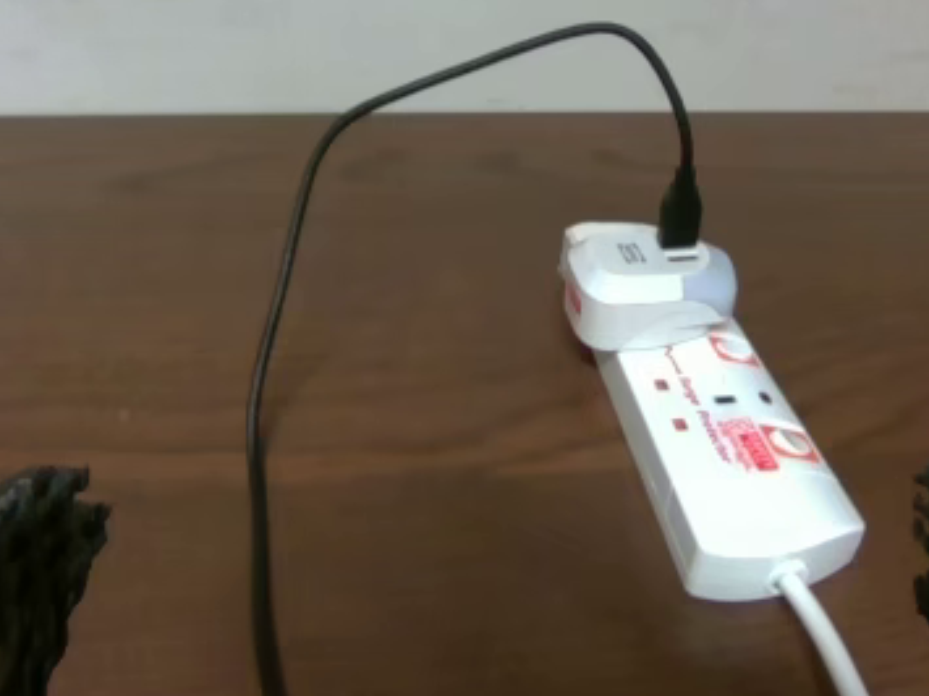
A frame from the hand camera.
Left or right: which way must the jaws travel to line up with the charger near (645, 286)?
Right

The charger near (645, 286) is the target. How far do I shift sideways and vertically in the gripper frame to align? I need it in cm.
Right 6.2 cm, then down 9.1 cm

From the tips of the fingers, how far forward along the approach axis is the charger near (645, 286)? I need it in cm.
23.4 cm

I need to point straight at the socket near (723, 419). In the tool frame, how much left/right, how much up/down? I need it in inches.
Right 3.4 in, then down 4.9 in

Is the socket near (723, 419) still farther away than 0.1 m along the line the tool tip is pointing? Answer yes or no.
Yes

